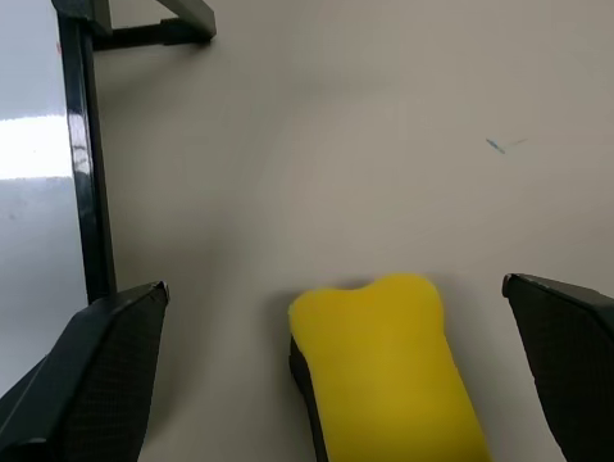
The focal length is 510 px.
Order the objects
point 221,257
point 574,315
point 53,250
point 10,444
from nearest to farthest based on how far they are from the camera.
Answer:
point 10,444 < point 574,315 < point 53,250 < point 221,257

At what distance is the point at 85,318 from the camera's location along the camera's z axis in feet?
0.244

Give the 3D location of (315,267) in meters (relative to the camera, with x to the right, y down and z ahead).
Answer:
(0.003, 0.011, 0.150)

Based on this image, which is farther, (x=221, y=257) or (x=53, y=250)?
(x=221, y=257)

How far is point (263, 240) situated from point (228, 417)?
0.171 ft

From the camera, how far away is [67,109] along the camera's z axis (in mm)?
104

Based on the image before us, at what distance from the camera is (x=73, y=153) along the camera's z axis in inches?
4.16

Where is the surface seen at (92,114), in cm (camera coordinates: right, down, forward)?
(-4.4, -2.4, 10.3)

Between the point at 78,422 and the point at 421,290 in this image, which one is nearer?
the point at 78,422

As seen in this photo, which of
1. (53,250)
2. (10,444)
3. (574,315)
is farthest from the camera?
(53,250)

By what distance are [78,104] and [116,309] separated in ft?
0.160

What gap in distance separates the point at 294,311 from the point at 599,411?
67mm

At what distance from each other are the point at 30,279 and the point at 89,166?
31 millimetres

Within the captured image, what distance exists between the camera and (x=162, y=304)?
0.322ft

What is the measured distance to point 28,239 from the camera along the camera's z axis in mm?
111

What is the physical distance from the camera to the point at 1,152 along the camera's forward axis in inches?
4.38

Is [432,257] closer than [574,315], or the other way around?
[574,315]

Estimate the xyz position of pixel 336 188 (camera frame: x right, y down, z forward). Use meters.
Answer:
(0.009, -0.014, 0.162)

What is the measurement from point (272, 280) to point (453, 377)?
0.058 meters

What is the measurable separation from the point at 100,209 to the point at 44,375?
4.7cm

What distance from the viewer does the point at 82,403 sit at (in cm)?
6.2

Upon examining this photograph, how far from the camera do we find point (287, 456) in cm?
12.9

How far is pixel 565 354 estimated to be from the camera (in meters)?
0.083
